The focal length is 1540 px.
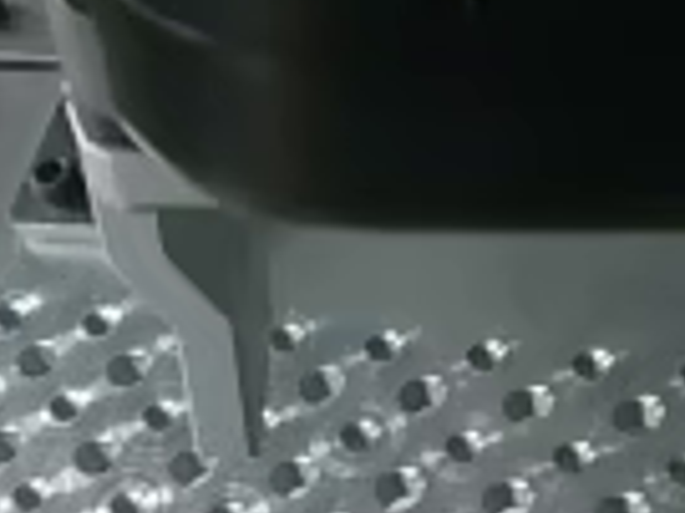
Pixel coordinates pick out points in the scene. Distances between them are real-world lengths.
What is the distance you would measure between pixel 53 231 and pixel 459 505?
0.112 meters

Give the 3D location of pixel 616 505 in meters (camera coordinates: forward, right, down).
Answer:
(0.260, 0.047, 0.043)

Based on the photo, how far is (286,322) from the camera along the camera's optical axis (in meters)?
0.301

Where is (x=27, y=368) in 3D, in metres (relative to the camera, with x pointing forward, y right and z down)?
(0.309, -0.062, 0.022)

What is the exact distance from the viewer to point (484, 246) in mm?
302

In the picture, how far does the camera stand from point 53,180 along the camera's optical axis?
33.2cm

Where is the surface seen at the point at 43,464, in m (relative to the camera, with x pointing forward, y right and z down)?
(0.293, -0.057, 0.039)

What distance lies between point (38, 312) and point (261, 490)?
68mm

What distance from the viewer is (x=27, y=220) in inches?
12.97

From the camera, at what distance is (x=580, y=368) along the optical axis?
0.279 m

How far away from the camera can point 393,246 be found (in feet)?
1.008

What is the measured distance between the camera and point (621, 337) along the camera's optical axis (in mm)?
281

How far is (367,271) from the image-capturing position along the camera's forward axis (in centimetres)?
30.4

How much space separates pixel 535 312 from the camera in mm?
289
